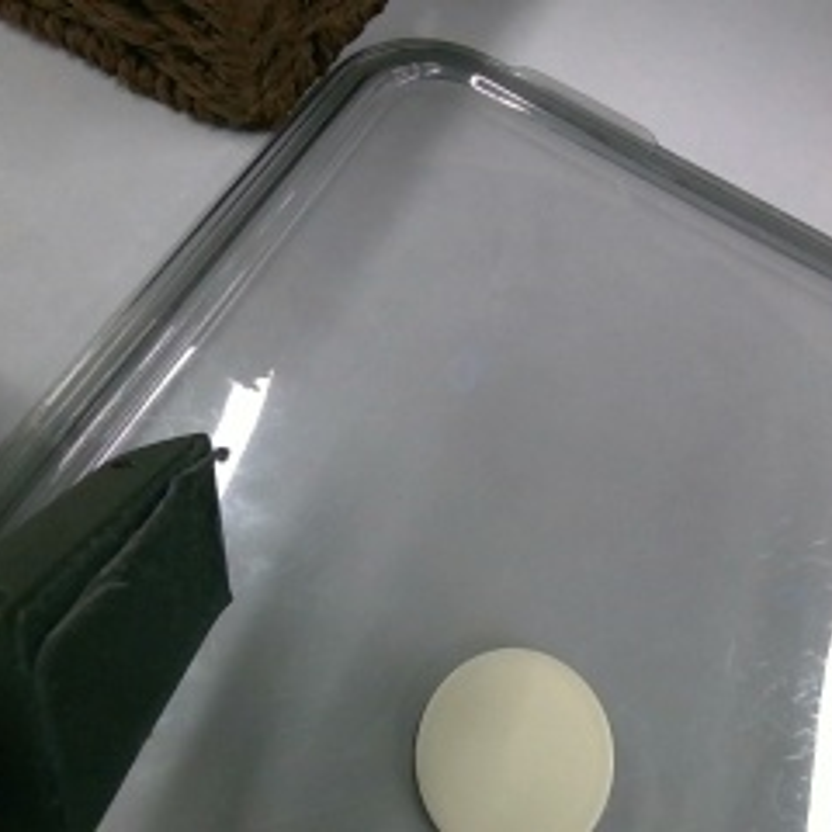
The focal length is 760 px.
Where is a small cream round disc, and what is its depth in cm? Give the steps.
Position in the image: (518, 729)
Edge pixels: (417, 740), (611, 740)
Apparent span = 611 - 417 = 194 px
Real span ~ 3.5 cm
Distance = focal length * real span / apparent span = 760 * 3.5 / 194 = 13.7 cm
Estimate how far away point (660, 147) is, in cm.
20.2
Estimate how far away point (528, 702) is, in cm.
13.3
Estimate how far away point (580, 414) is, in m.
0.164
